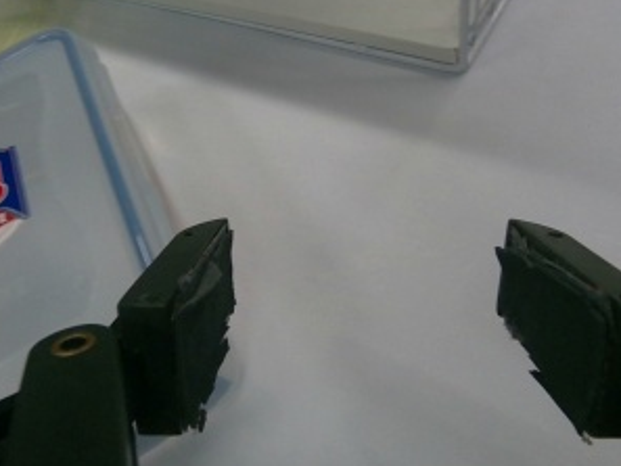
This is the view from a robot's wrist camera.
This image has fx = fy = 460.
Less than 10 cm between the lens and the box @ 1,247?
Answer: no
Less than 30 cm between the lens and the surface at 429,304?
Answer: yes
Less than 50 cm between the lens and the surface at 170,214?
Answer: yes
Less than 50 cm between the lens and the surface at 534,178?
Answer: yes
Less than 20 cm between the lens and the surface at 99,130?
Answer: yes
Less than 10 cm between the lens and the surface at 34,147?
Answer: no
